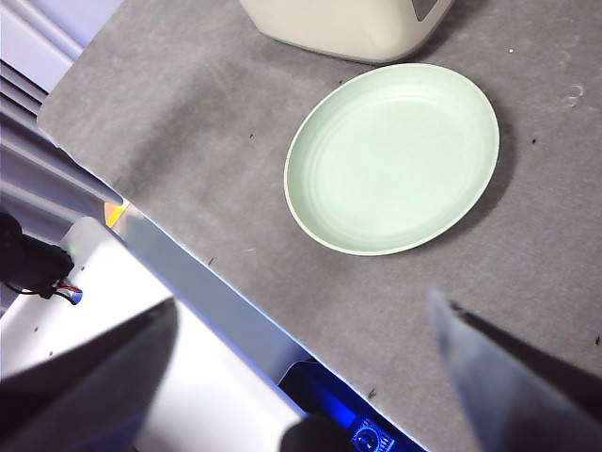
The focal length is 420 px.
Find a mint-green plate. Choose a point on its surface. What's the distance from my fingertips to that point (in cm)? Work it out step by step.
Where the fingertips would meet: at (308, 306), depth ≈ 13.4 cm
Mint-green plate: at (391, 157), depth ≈ 41.0 cm
Forward = object depth - fingertip depth = 41.0 - 13.4 = 27.6 cm
Right of the fingertips ≈ 8.1 cm
Down from the fingertips ≈ -9.1 cm
Distance = √(forward² + right² + down²) = √(27.6² + 8.1² + (-9.1)²) = 30.2 cm
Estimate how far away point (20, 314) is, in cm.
56.0
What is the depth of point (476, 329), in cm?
10.8
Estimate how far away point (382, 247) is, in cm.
36.7
